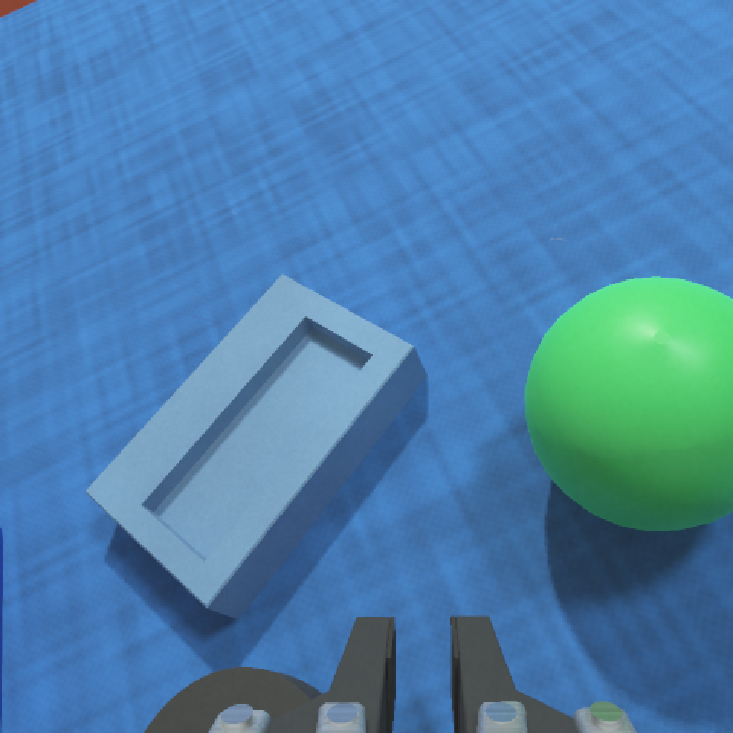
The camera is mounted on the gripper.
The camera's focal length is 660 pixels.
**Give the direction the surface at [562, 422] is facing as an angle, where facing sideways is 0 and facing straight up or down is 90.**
around 37 degrees

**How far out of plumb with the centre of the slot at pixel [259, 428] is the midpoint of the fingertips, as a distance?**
around 7.8 cm

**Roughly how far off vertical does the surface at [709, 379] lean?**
around 67 degrees

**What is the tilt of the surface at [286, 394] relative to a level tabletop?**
around 0 degrees

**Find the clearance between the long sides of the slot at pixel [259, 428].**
around 2.7 cm

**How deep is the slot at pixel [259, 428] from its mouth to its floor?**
around 0.6 cm

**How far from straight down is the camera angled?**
around 34 degrees

